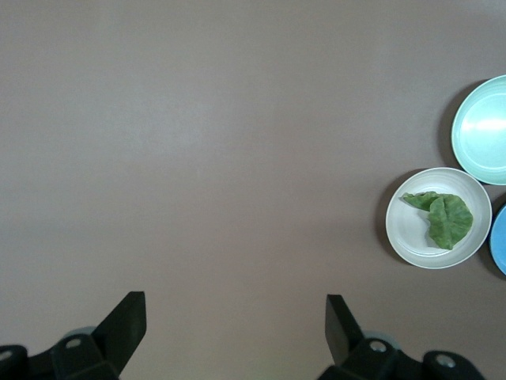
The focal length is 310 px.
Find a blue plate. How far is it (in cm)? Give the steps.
Pixel: (478, 130)
Endpoints: (478, 86), (478, 179)
Size in the image = 179 - 86 = 93 px
Actual size ≈ 16.7 cm
Distance from the camera = focal length * actual size / size in the image = 310 * 16.7 / 93 = 55.7 cm
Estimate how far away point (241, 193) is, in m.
0.615
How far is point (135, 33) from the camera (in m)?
0.579
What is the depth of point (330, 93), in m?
0.579
